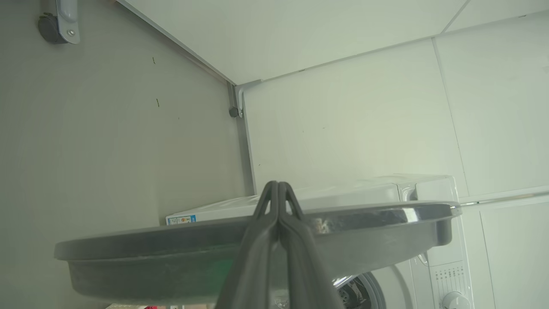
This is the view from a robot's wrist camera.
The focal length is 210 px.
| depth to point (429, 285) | 42 cm. |
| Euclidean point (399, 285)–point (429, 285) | 6 cm. |
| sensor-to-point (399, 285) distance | 44 cm. |
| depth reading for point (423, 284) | 43 cm. |
